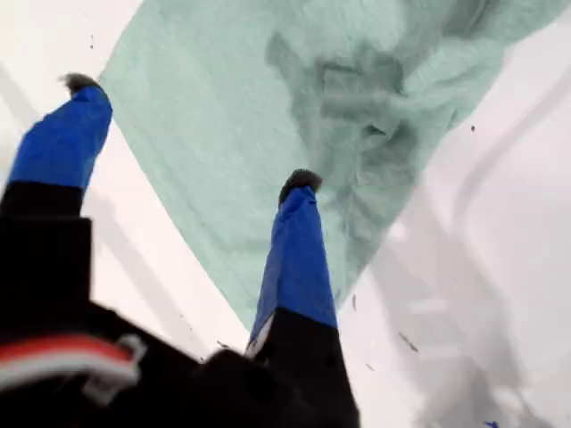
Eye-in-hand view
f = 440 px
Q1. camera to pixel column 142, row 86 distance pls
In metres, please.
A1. About 0.326 metres.

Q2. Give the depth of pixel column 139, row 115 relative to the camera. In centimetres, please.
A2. That's 33.8 centimetres.

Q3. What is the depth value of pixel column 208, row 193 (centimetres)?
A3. Estimated at 32.7 centimetres.

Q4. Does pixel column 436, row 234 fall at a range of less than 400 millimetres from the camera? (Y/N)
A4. Y

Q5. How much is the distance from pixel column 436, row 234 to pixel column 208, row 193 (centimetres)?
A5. Roughly 16.7 centimetres.

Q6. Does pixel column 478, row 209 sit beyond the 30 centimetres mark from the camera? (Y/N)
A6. N

